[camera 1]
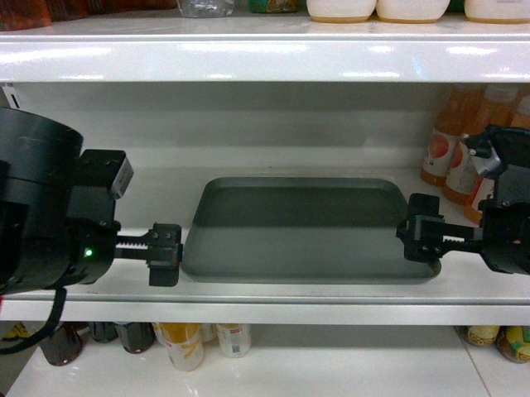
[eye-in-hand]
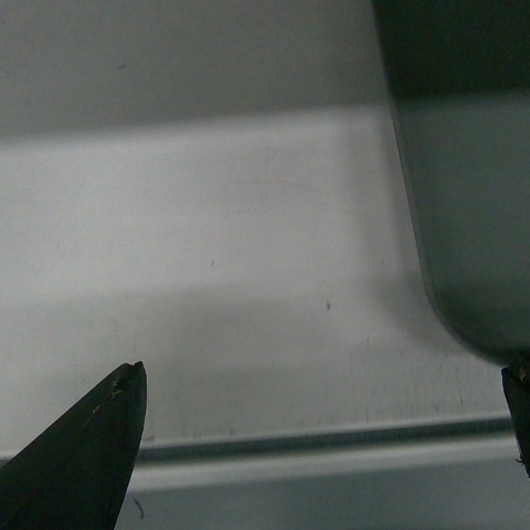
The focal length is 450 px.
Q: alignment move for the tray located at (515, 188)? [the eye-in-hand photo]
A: For a straight-on approach to the tray located at (515, 188), shift the end effector 79 millimeters to the right and 13 millimeters up.
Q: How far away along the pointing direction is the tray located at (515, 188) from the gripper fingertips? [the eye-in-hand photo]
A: Along the gripper's pointing direction, the tray located at (515, 188) lies ahead of the fingertips by 85 millimeters.
